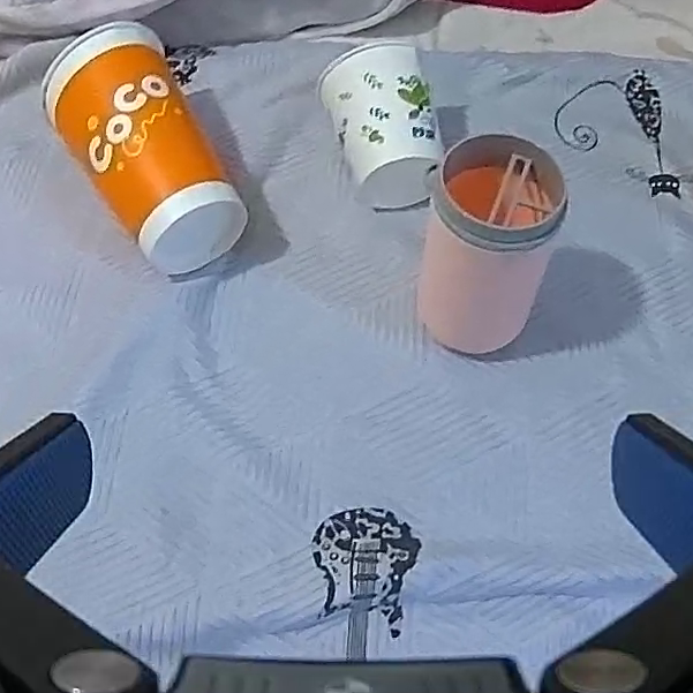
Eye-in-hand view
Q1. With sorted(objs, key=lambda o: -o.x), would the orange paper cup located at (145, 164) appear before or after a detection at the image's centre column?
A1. after

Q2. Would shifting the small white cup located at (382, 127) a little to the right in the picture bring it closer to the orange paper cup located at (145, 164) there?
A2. no

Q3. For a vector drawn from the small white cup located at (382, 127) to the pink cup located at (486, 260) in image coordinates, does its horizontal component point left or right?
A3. right

